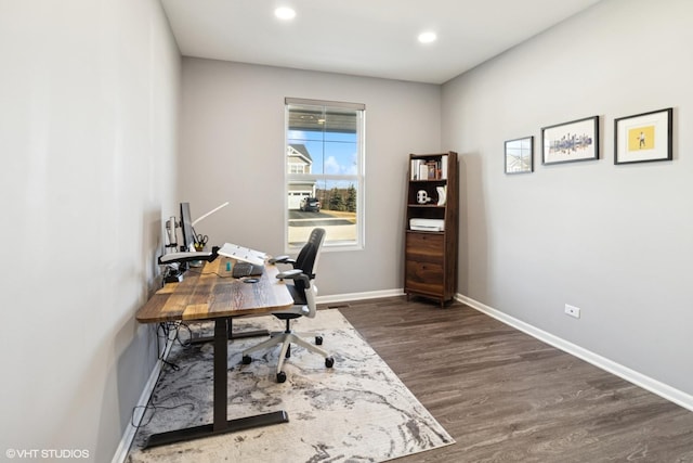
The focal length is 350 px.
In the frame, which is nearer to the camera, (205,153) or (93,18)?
(93,18)

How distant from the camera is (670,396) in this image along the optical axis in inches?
89.0

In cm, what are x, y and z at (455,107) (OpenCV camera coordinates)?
(137, -155, 439)

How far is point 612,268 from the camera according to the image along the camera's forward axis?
8.63ft

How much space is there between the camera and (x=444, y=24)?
304 cm

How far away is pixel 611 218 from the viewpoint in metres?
2.62

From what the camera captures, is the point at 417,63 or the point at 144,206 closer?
the point at 144,206

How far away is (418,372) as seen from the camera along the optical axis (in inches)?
102

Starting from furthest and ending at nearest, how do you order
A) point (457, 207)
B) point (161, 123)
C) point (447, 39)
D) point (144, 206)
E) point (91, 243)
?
point (457, 207), point (447, 39), point (161, 123), point (144, 206), point (91, 243)

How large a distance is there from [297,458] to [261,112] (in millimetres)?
3430

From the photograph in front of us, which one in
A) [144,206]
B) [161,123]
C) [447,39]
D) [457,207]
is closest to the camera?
[144,206]

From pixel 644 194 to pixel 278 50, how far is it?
3369mm

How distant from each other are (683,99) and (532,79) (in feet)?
4.27

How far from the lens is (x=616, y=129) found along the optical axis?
2.56 metres

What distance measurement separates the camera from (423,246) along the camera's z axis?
167 inches

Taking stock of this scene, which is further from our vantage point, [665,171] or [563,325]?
[563,325]

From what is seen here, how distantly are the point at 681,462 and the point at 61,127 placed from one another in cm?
302

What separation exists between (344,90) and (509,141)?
1985 millimetres

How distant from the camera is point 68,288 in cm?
116

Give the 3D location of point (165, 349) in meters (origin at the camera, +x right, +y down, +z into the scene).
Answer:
(-1.45, 0.94, 2.79)

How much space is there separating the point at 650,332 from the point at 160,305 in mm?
3115

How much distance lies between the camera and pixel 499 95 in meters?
3.68

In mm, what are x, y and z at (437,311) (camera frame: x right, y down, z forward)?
(1044, 915, 3992)
